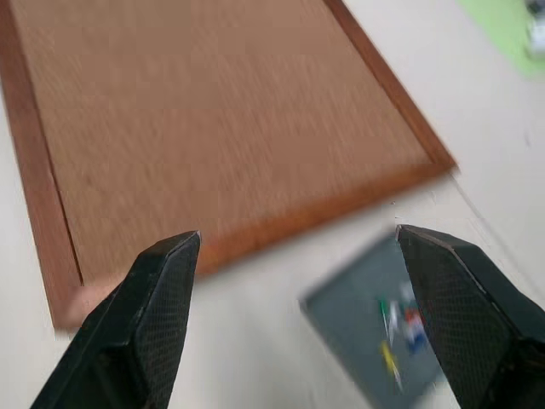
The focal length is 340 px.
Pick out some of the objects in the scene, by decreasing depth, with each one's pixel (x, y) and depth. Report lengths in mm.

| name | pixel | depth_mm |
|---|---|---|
| wood framed cork board | [249, 125] | 246 |
| green screwdriver | [383, 305] | 221 |
| dark gray tray | [344, 310] | 215 |
| yellow screwdriver | [391, 362] | 208 |

